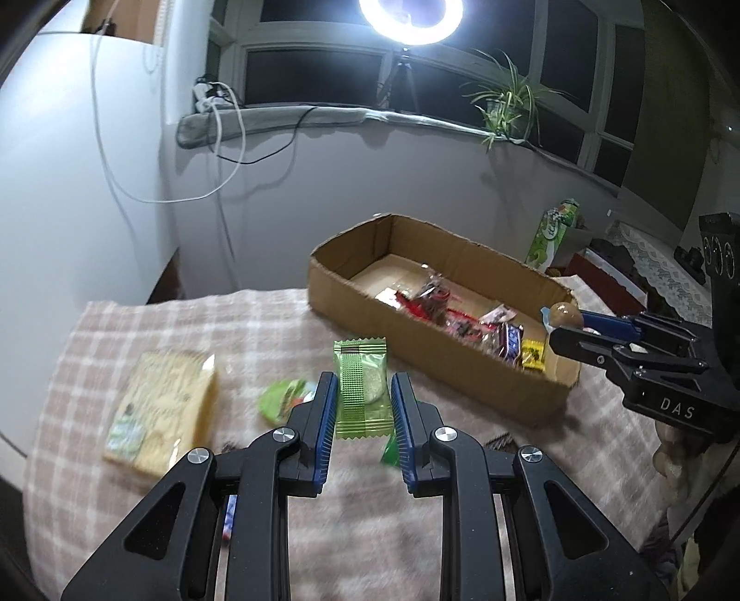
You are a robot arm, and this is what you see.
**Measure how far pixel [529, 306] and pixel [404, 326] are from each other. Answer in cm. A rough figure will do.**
19 cm

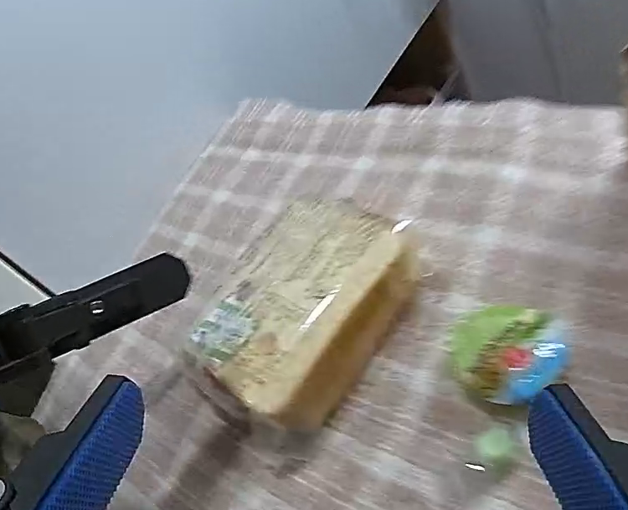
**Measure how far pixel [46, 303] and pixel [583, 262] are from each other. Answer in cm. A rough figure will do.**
21 cm

